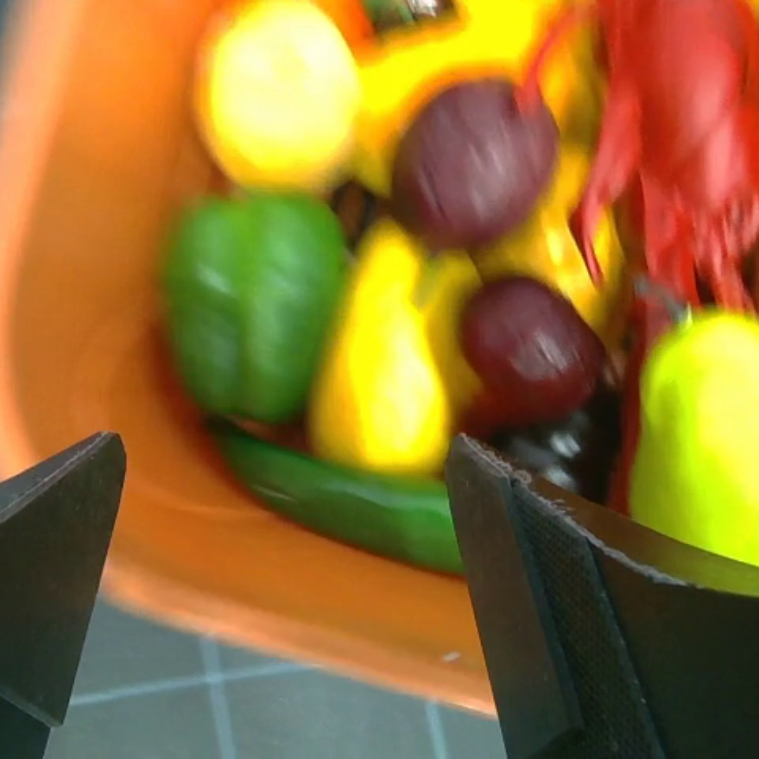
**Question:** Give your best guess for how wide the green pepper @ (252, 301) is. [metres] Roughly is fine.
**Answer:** 0.07 m

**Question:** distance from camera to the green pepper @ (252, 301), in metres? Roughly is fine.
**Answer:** 0.23 m

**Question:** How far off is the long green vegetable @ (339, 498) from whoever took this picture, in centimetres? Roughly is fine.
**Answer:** 21 cm

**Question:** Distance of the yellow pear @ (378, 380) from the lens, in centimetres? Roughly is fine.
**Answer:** 22 cm

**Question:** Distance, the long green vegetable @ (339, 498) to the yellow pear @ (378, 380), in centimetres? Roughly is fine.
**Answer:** 4 cm

